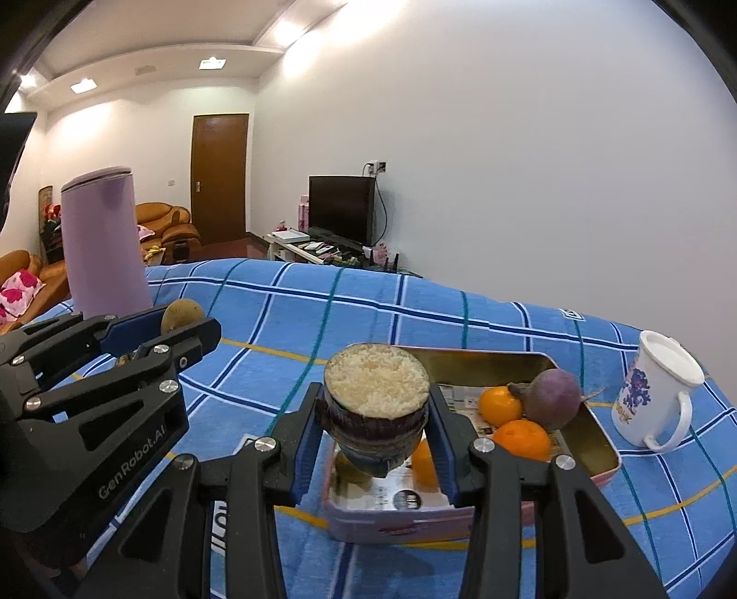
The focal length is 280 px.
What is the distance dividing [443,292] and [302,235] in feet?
6.842

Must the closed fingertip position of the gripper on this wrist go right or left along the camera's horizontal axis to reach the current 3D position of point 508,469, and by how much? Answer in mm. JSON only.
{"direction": "right", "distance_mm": 36}

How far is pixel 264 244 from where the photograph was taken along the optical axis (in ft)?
12.143

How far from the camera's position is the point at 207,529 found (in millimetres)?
51

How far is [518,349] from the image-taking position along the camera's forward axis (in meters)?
0.281

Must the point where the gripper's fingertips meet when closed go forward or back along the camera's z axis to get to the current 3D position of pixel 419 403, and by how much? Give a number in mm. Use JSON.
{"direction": "back", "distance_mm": 42}

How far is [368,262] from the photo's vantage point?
1.616m

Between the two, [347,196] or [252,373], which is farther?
[347,196]

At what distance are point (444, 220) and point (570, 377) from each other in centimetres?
136.4

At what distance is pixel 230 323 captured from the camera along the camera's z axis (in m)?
0.316

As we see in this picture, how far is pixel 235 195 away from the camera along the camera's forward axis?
3754 millimetres

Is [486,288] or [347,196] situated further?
[347,196]

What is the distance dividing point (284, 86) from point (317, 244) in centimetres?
236.4

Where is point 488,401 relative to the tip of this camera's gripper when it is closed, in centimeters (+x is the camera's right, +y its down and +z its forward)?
(9.9, 3.5, 9.0)

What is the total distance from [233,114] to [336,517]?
487.0cm

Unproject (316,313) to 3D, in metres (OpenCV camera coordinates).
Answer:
(-0.064, -0.005, 0.320)

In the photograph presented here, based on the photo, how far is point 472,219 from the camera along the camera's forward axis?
49.98 inches

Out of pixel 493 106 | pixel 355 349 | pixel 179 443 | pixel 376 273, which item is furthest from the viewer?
pixel 493 106

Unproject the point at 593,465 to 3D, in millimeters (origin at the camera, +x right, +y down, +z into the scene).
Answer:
(172, 115, 146)

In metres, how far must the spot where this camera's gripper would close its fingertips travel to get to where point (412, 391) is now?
0.042

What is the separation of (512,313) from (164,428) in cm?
33.6

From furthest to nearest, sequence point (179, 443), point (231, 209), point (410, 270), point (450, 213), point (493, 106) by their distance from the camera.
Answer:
point (231, 209) > point (410, 270) > point (450, 213) > point (493, 106) > point (179, 443)

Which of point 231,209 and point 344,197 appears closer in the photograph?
point 344,197

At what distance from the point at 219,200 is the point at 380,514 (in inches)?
181.97

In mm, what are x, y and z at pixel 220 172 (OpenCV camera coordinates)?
(-2292, -2209, 3439)

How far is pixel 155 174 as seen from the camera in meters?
2.764

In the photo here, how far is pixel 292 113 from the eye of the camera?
94.29 inches
